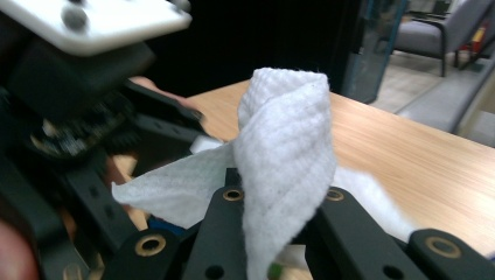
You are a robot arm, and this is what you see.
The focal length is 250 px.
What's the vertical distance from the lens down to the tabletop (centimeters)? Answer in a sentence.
The lens's height over the tabletop is 21.9 centimetres.
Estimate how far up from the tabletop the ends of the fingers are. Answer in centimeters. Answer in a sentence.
The tool tip's height over the tabletop is 15.3 centimetres.
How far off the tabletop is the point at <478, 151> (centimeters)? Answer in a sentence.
Measured up from the tabletop, the point at <478, 151> is at 0.0 centimetres.
